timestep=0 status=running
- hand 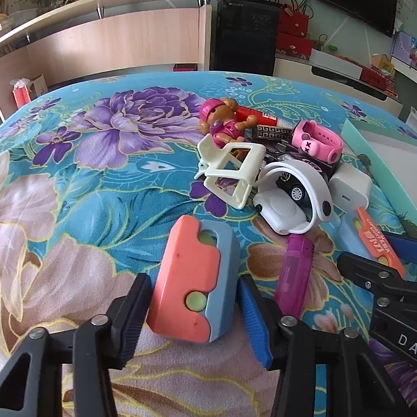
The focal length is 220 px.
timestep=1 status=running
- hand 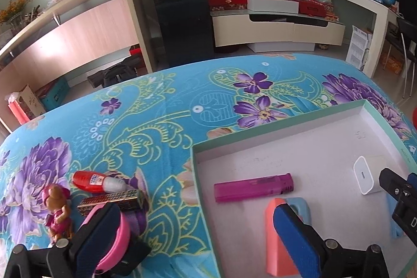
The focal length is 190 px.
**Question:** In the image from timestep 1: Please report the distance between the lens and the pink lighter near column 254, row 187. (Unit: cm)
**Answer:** 16.9

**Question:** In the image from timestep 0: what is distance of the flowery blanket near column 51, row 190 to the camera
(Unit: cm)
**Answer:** 17.2

